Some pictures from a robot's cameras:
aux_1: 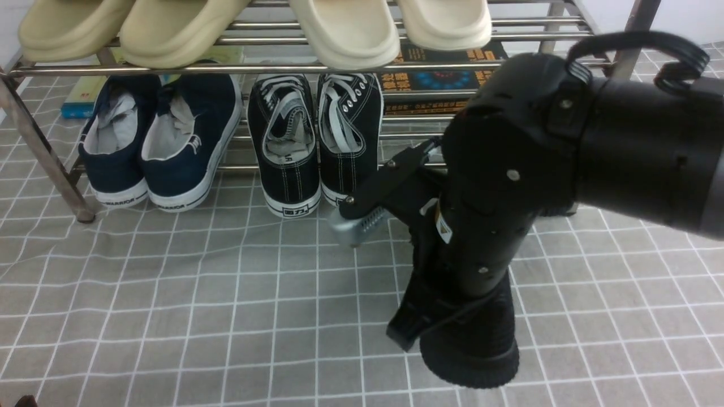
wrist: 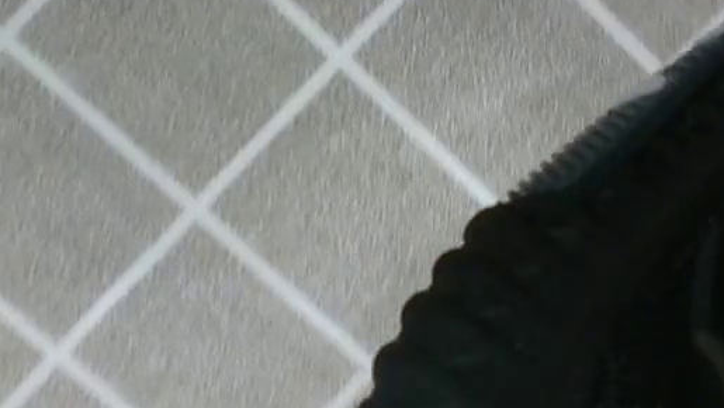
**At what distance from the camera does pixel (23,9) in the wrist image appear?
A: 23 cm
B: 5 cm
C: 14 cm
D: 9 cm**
A

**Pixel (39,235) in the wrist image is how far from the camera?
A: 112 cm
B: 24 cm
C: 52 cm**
B

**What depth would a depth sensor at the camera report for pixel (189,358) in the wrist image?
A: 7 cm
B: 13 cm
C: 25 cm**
C

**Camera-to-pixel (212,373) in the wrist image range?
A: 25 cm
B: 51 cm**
A

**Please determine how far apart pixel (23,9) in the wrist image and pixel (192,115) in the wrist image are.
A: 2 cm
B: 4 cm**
B

